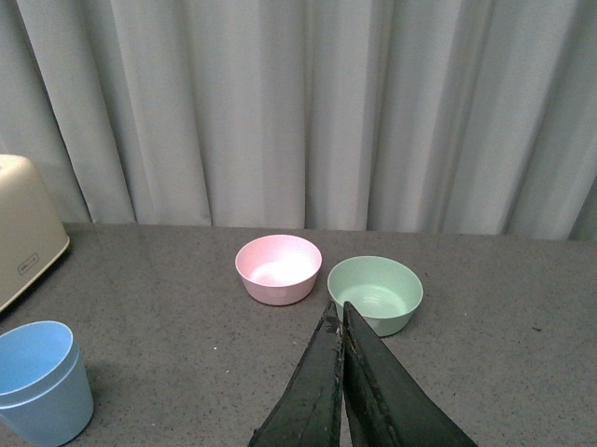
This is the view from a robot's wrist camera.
Estimate depth: the spot at (466, 251).
=> 61.4 centimetres
Who is nearer to the camera, the spot at (439, 292) or the spot at (347, 234)?
=> The spot at (439, 292)
Which one is farther, camera-wise: the spot at (118, 125) or the spot at (275, 381)?
=> The spot at (118, 125)
Distance of the spot at (273, 84) from camera < 100 centimetres?
=> Yes
Range to the spot at (155, 143)?
=> 58.5 centimetres
distance from the spot at (439, 292) to the spot at (466, 251)?
=> 13.2 centimetres
